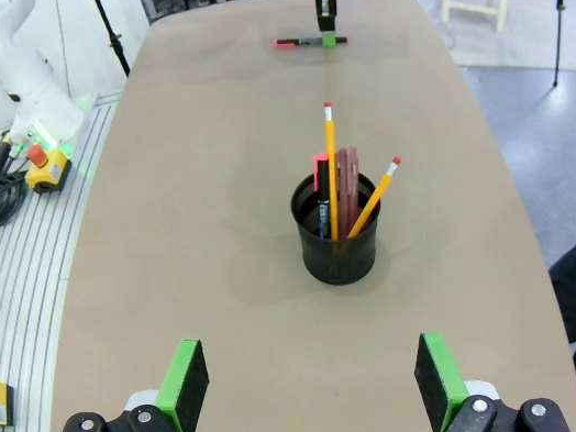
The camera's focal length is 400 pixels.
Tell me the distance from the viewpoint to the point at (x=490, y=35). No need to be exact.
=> Measured from the camera, the point at (x=490, y=35) is 217 centimetres away.
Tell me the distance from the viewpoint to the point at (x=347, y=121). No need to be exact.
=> Measured from the camera, the point at (x=347, y=121) is 56 centimetres away.
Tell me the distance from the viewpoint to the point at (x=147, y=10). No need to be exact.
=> Measured from the camera, the point at (x=147, y=10) is 262 centimetres away.
